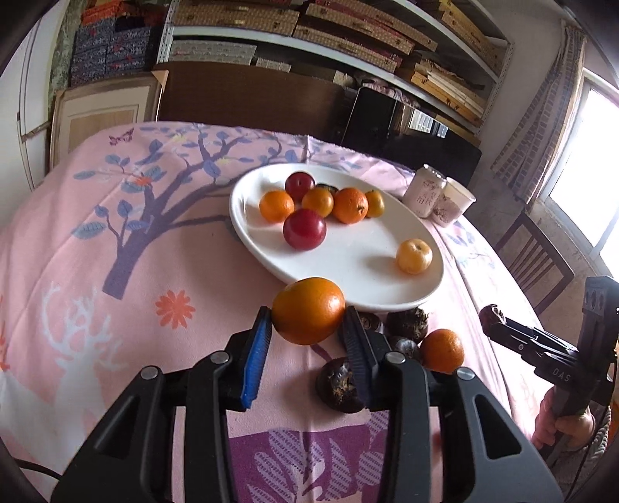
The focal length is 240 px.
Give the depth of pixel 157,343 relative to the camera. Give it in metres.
Pixel 157,343 sits about 0.136 metres away.
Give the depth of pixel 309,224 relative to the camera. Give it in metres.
Pixel 309,224 sits about 0.217 metres away.
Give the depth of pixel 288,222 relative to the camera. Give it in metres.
Pixel 288,222 sits about 0.219 metres away.
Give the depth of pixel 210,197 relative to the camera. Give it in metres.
Pixel 210,197 sits about 0.263 metres away.
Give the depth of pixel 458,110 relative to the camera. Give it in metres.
Pixel 458,110 sits about 0.988 metres away.
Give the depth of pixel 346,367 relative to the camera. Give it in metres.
Pixel 346,367 sits about 0.149 metres away.
